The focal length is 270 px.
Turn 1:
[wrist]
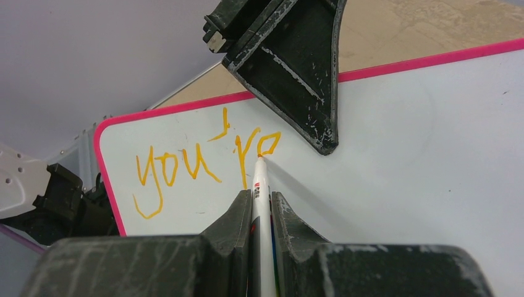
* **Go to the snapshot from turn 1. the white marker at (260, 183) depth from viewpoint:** 14.4 centimeters.
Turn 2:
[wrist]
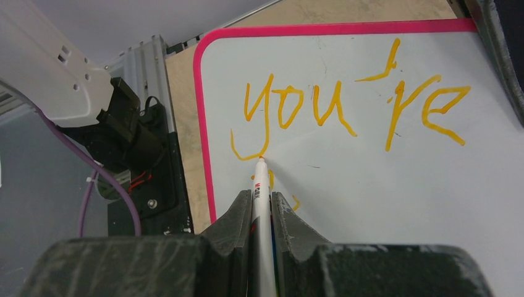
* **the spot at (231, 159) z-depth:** 19.4 centimeters.
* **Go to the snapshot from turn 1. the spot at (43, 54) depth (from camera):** 48.7 centimeters.
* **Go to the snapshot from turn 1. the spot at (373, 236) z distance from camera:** 18.0 centimeters.
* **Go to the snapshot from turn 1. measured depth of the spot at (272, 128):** 18.2 centimeters.
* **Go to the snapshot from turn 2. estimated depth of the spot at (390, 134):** 15.0 centimeters.
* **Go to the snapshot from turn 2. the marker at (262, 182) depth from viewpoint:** 14.5 centimeters.
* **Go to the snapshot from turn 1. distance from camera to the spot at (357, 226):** 18.2 centimeters.
